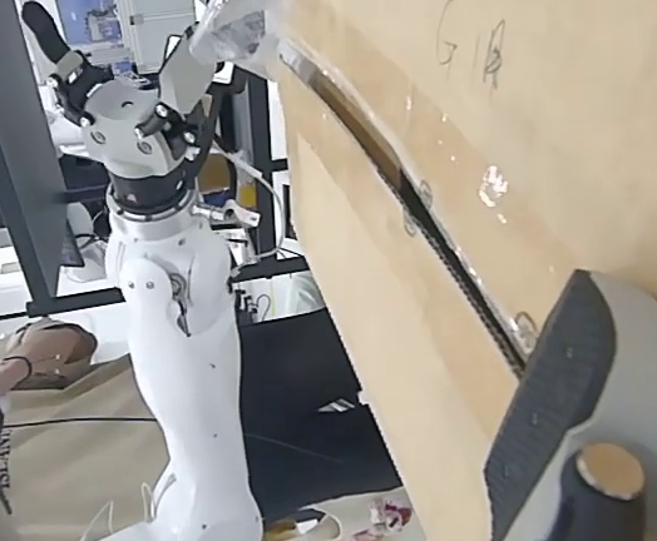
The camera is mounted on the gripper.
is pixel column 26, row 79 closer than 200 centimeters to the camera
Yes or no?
Yes
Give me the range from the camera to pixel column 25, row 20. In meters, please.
0.381 meters
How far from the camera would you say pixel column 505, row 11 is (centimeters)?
11.9 centimeters
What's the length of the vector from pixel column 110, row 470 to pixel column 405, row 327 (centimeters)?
85.2 centimeters
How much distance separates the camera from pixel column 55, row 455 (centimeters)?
93.9 centimeters
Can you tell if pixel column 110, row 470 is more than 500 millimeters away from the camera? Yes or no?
Yes
